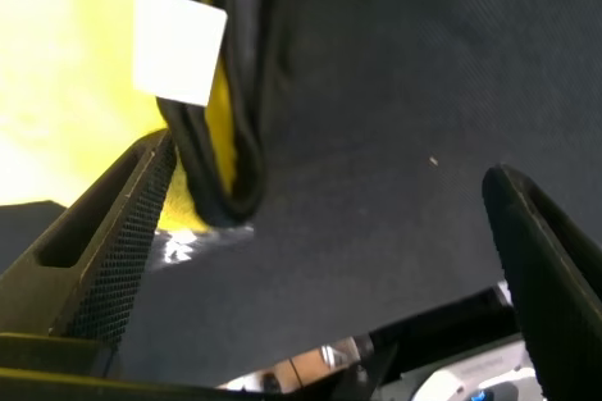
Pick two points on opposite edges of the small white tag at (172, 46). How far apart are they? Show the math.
Physical size ≈ 2.7 cm
Opposite edges: (135, 38), (216, 56)
Size in the image = √((216 − 135)² + (56 − 38)²) = 83 px
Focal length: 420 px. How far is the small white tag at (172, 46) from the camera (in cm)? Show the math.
Depth = focal length × physical size ÷ size in the image = 420 × 2.7 ÷ 83 = 13.7 cm
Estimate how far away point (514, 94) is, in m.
0.205
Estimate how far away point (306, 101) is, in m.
0.174
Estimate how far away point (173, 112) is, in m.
0.145
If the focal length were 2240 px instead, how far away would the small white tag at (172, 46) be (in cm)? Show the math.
Depth = focal length × physical size ÷ size in the image = 2240 × 2.7 ÷ 83 = 72.9 cm
